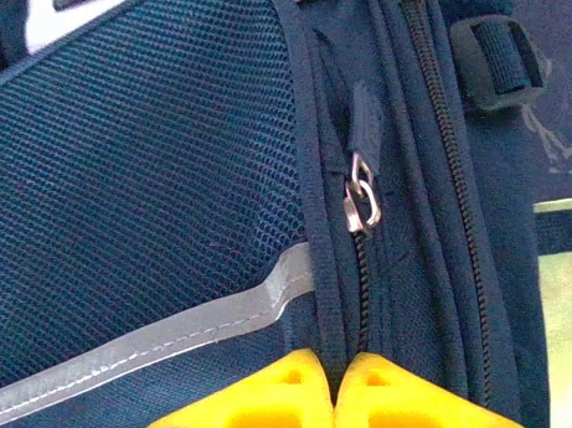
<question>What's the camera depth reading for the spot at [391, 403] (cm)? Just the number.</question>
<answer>7.1</answer>
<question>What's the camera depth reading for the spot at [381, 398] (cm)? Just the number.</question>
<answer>7.2</answer>
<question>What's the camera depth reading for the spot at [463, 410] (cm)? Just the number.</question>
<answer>6.8</answer>
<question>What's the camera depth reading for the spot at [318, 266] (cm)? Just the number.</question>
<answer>9.6</answer>
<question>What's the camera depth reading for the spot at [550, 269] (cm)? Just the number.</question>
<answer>26.7</answer>
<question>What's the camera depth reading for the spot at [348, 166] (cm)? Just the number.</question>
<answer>10.8</answer>
